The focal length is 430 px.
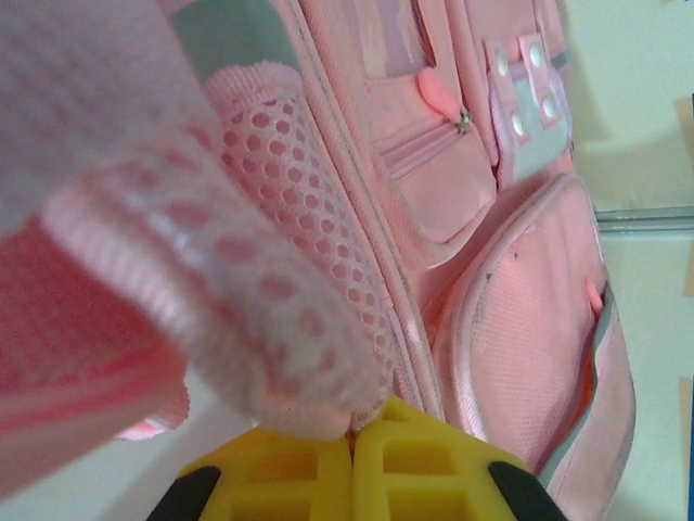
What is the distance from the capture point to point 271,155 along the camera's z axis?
0.204 feet

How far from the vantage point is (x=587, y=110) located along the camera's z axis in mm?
512

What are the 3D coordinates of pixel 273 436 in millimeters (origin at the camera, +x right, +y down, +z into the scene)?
(-12, 29, 71)

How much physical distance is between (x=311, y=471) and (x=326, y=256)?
3.4 centimetres

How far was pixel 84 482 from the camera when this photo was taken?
0.459ft

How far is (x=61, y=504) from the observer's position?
135 mm

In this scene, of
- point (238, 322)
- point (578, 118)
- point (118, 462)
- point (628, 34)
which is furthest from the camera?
point (578, 118)

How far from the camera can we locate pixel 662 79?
0.447 m

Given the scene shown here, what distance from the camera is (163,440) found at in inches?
6.22

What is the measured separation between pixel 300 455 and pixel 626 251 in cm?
78.7

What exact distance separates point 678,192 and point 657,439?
1.155 ft

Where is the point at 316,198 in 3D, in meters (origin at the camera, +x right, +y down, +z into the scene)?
(-0.005, -0.009, 0.065)

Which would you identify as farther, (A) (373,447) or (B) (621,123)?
(B) (621,123)

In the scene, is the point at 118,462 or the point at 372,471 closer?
the point at 372,471

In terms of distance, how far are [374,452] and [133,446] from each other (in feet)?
0.400

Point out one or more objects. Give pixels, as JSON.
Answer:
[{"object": "bag", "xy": [521, 326]}]

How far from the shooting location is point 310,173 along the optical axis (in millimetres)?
65

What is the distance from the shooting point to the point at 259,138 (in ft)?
0.202
